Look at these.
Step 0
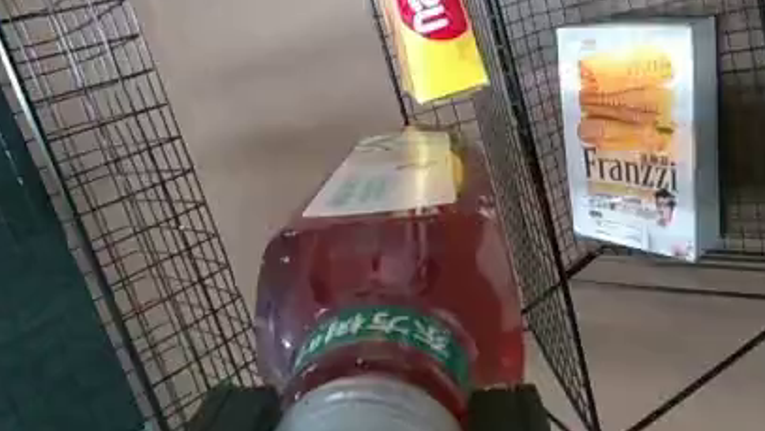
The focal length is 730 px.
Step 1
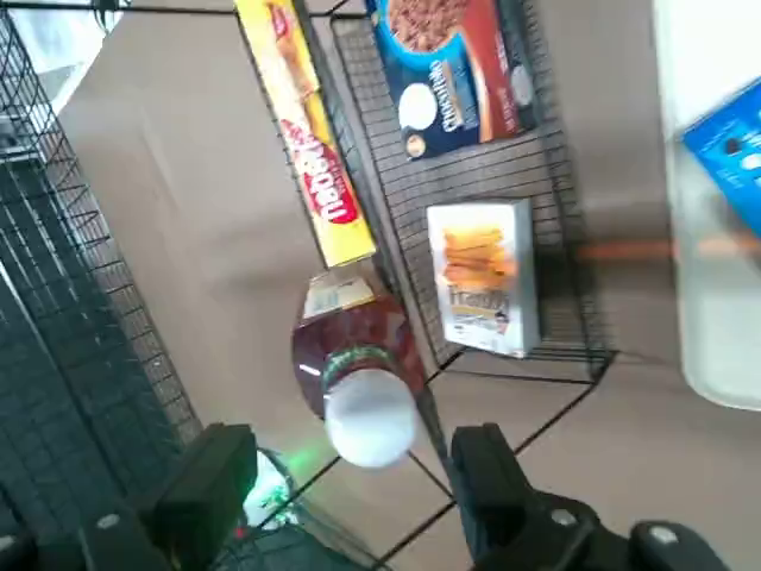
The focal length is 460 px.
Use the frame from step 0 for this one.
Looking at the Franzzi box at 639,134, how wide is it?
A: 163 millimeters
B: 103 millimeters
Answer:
B: 103 millimeters
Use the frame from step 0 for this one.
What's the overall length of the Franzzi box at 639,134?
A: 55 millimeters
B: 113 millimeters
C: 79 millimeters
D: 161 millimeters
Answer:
D: 161 millimeters
